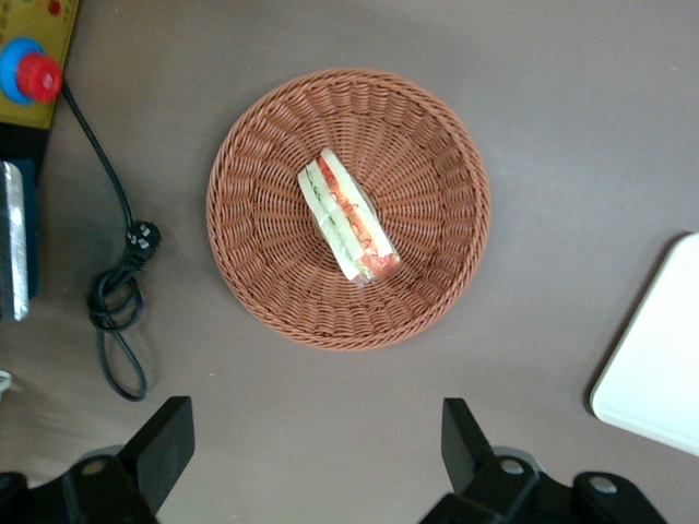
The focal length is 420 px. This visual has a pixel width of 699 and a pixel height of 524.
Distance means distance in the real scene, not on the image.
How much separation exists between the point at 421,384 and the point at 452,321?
0.304 feet

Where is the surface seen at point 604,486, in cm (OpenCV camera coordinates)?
(5.6, 4.9, 9.4)

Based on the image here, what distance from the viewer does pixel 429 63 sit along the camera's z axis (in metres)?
0.46

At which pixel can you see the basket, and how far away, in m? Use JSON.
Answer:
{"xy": [262, 219], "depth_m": 0.481}

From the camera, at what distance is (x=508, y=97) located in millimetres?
472

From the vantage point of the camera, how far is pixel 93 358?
20.57 inches

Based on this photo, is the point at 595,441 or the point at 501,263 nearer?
the point at 501,263

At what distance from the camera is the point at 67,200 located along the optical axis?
0.48 meters

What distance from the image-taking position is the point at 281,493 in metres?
0.57

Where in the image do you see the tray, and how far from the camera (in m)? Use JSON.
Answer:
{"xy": [656, 371], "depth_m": 0.545}

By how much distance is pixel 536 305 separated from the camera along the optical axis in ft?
1.73

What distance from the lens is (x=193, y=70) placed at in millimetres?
456

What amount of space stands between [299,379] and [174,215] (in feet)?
0.82

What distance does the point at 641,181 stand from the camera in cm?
49.8

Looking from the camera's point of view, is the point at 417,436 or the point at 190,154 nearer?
the point at 190,154

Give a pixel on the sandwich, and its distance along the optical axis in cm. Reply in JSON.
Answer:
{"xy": [347, 219], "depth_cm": 39.7}

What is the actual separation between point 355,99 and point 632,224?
1.193 feet

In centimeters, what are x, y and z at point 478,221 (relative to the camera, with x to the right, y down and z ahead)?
(13.2, -4.9, 44.1)

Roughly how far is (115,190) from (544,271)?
515 millimetres
